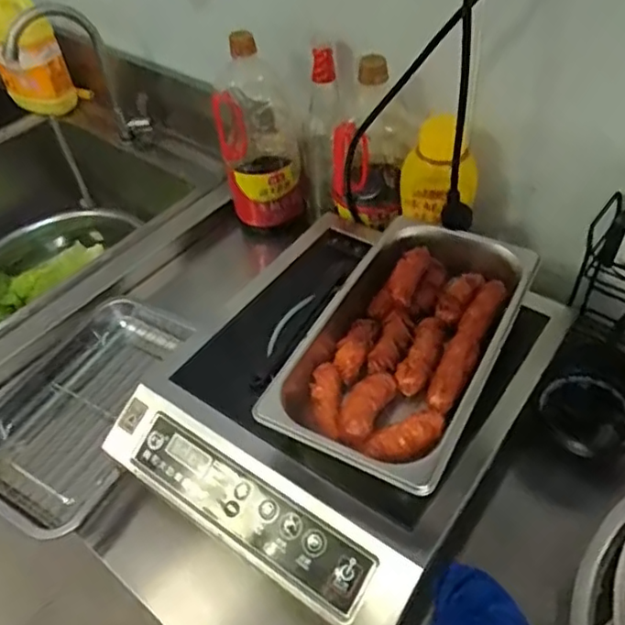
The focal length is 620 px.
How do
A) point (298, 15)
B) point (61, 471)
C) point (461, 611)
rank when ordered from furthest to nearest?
point (298, 15)
point (61, 471)
point (461, 611)

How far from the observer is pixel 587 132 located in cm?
74.3

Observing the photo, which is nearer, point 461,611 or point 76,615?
point 461,611

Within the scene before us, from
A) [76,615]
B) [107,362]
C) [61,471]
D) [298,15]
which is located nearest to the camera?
[61,471]

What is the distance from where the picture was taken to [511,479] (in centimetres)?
74.1

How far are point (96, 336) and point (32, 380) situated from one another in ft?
0.325

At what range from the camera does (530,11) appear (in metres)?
0.639

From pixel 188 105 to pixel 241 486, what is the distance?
0.863 m

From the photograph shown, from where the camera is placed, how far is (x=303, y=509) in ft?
1.877

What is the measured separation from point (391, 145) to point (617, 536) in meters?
0.524

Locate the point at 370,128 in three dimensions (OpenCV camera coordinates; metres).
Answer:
(0.073, -0.230, 0.780)

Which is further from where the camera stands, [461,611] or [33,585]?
[33,585]

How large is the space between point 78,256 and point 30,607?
0.808m

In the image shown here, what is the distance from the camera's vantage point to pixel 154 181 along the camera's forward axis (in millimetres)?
1395

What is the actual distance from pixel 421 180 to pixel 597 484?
41.5cm

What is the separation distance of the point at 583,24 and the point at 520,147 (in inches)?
5.59

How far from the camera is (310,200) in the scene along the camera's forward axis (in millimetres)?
993

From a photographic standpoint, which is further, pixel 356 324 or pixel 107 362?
pixel 107 362

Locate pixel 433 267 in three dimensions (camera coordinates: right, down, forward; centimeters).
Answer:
(13.7, -5.2, 70.8)

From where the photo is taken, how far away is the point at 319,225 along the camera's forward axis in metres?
0.862

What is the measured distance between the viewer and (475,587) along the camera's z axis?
0.596 meters

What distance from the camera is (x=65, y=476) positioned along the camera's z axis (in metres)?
0.757

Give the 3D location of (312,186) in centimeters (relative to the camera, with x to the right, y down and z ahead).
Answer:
(0.1, -19.8, 97.7)
